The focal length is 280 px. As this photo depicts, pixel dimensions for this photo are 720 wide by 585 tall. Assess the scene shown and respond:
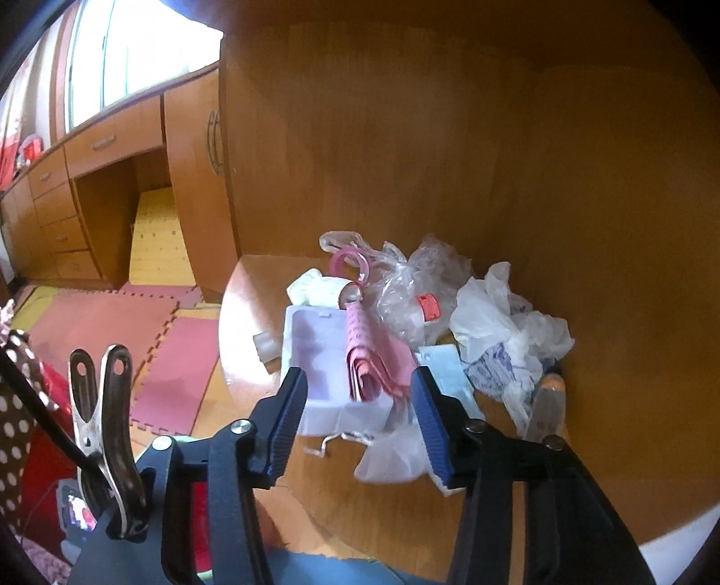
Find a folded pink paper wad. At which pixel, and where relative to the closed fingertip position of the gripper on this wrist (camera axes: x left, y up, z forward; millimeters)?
[375, 360], offset (-8, 2, 34)

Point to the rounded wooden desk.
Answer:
(405,508)

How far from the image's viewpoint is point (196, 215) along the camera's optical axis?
68.0cm

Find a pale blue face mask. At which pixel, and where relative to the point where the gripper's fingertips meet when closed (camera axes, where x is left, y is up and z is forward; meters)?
(445, 368), offset (-0.072, -0.021, 0.098)

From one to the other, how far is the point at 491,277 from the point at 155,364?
966 mm

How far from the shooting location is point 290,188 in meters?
0.32

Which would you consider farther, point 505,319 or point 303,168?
point 303,168

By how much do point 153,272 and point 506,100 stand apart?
4.514ft

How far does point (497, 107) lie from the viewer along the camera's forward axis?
238 millimetres

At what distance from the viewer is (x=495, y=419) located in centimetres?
20.8

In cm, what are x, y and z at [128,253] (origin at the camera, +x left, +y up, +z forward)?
(117.4, 24.7, 101.1)

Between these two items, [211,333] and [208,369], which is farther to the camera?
[211,333]

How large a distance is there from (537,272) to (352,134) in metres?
0.27

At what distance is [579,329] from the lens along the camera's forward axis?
207 mm

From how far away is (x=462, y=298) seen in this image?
230mm

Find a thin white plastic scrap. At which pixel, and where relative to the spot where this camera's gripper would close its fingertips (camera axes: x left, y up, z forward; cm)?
[391,455], offset (-1.9, -6.5, 3.4)

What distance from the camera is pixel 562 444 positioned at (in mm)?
63

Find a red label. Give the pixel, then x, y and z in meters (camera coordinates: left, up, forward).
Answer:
[429,308], at (-0.064, -0.005, 0.254)

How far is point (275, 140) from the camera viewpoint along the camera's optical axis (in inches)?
11.05

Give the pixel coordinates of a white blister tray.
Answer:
[314, 360]

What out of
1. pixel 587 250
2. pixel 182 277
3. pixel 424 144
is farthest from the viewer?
pixel 182 277

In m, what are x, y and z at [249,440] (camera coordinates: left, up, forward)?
(0.034, -0.042, 0.072)

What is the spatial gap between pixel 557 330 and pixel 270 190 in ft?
1.19
